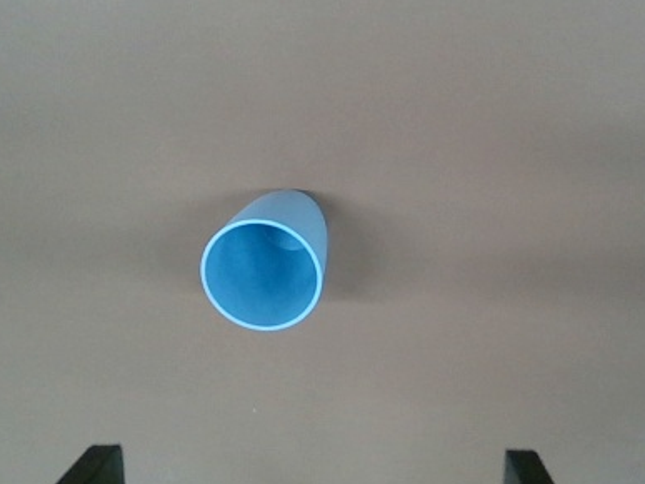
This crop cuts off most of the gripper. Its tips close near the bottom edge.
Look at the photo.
Q: How far is it from the fingertips to the sky-blue cup located at x=264, y=261? Round it.
A: approximately 33 cm
